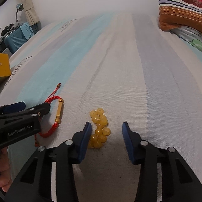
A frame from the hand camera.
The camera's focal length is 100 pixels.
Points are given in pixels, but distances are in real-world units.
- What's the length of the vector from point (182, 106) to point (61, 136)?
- Estimated: 194 mm.
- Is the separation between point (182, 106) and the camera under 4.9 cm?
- No.
